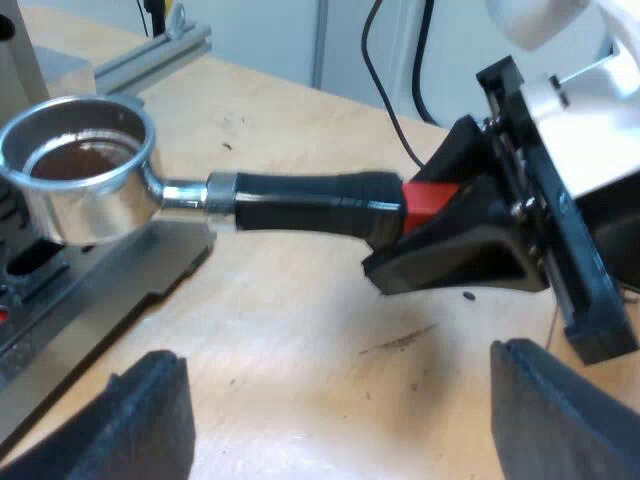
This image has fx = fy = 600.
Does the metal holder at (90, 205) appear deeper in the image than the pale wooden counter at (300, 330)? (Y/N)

N

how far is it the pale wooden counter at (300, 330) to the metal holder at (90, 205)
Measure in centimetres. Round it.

21 cm

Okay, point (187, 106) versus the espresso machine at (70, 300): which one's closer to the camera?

the espresso machine at (70, 300)

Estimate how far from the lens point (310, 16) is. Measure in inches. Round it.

51 in

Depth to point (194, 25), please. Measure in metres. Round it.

0.70 m

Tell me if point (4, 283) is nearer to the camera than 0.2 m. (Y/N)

N

